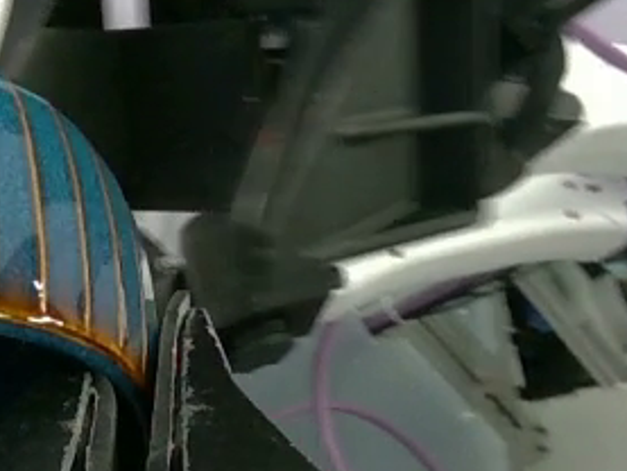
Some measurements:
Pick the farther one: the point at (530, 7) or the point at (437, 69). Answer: point at (530, 7)
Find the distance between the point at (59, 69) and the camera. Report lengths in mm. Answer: 206
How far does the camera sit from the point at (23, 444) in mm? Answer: 89
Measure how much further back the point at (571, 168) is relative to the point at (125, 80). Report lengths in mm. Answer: 201
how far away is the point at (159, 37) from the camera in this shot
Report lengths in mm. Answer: 229
